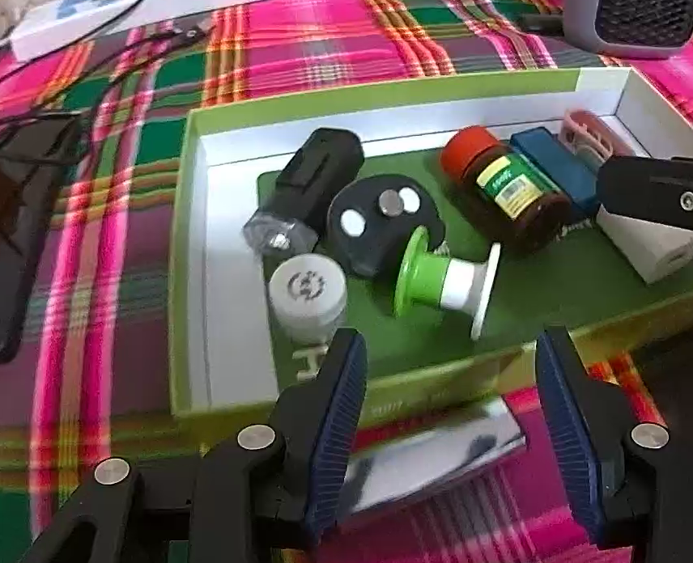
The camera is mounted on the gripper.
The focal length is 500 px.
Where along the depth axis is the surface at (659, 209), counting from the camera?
Approximately 11.3cm.

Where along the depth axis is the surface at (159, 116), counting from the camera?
Approximately 26.9cm.

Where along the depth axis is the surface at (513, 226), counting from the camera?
Approximately 18.0cm.

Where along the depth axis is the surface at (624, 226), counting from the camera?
Approximately 18.3cm.

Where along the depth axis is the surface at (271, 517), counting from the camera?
Approximately 7.2cm.

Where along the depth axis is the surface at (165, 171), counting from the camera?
Approximately 24.0cm.

